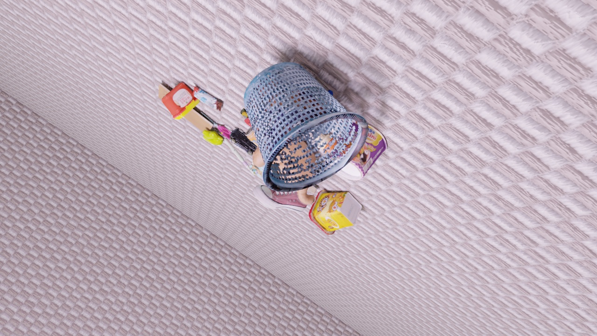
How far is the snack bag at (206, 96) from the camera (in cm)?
124.0
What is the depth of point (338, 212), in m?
1.240
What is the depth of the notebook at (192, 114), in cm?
141.5
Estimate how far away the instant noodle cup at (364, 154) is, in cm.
96.1
